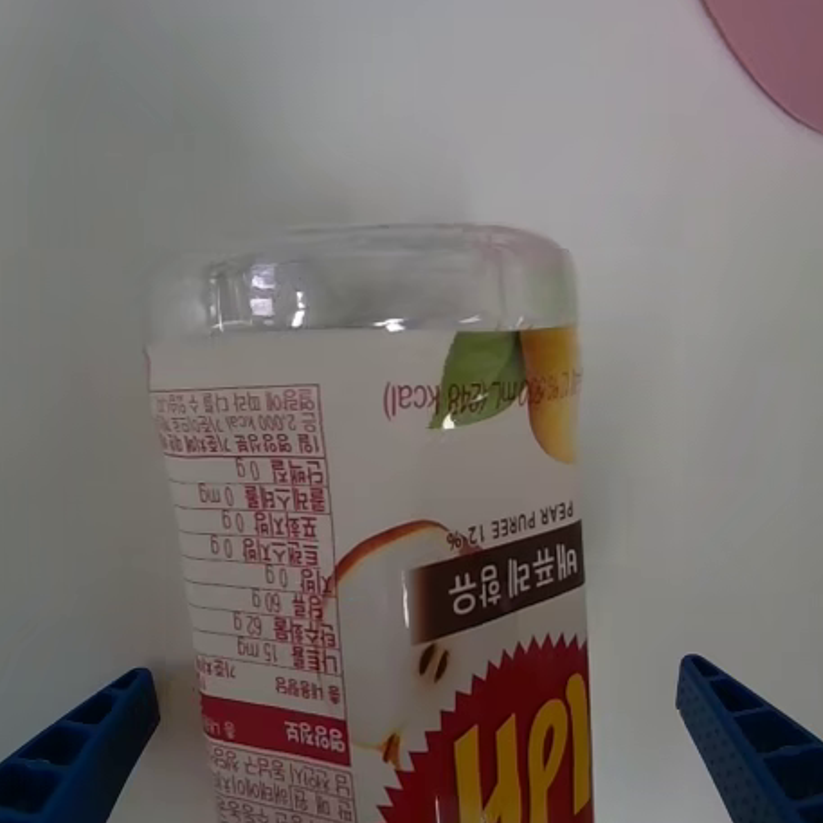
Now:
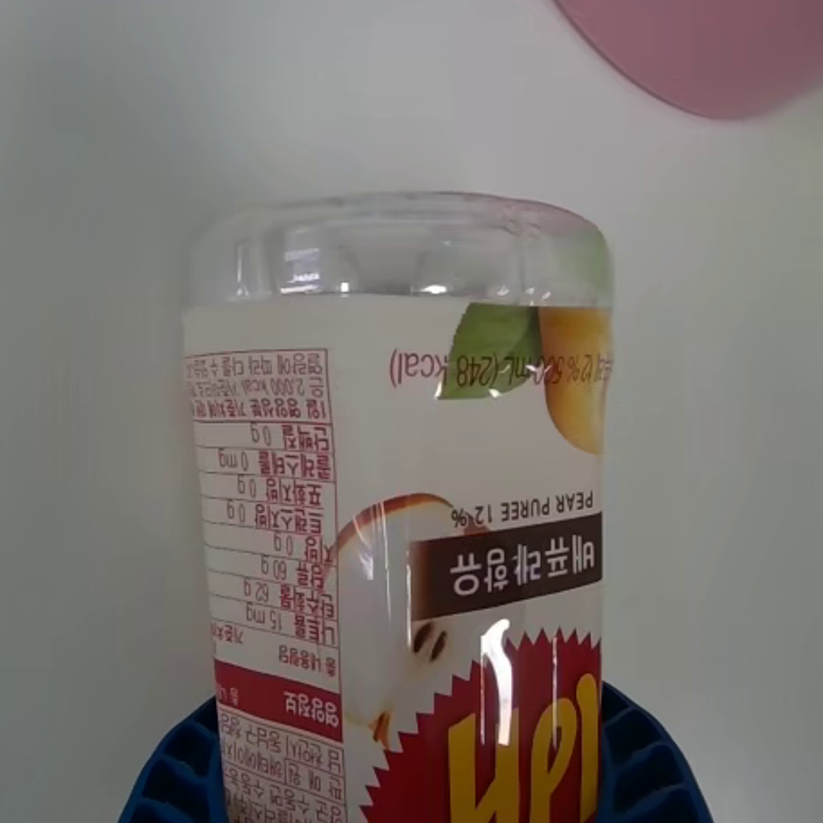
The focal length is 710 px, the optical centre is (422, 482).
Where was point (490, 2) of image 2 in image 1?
[639, 3]
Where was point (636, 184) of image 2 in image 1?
[752, 200]
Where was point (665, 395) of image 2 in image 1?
[752, 412]
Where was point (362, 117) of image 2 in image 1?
[505, 108]
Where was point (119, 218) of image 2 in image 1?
[270, 185]
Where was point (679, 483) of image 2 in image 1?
[754, 500]
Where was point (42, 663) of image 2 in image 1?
[156, 606]
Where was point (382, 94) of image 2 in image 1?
[526, 86]
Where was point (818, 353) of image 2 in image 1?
out of view
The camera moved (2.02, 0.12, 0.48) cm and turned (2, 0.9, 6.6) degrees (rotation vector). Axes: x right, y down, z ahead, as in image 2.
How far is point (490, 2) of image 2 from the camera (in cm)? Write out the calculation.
Match in image 1: (639, 3)
Lens distortion: small
Without the rotation = (639, 3) rotated by (-2, -0.9, -6.6) degrees = (569, 20)
Disparity in x = 569 - 490 = 79 px
Pixels from centre = 569 - 422 = 147 px
Depth = (focal length * move right - pixels from centre * move ahead) / disparity = (710 * 2.02 - 147 * 0.48) / 79 = (1434.2 - 70.56) / 79 = 1363.64 / 79 = 17.3 cm
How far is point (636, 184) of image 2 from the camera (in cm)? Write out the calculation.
Match in image 1: (752, 200)
Lens distortion: small
Without the rotation = (752, 200) rotated by (-2, -0.9, -6.6) degrees = (702, 196)
Disparity in x = 702 - 636 = 66 px
Pixels from centre = 702 - 422 = 280 px
Depth = (focal length * move right - pixels from centre * move ahead) / disparity = (710 * 2.02 - 280 * 0.48) / 66 = (1434.2 - 134.4) / 66 = 1299.8 / 66 = 19.7 cm
